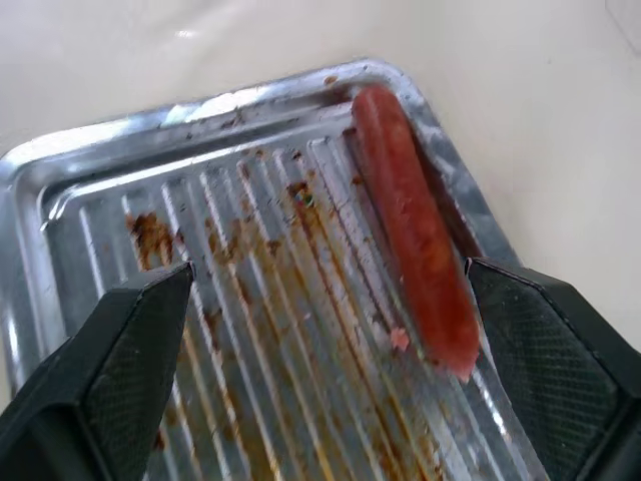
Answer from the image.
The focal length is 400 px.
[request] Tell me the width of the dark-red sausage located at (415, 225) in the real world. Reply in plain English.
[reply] The breadth of the dark-red sausage located at (415, 225) is about 21 mm.
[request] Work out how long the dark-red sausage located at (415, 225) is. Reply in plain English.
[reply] The maximum extent of the dark-red sausage located at (415, 225) is roughly 114 mm.
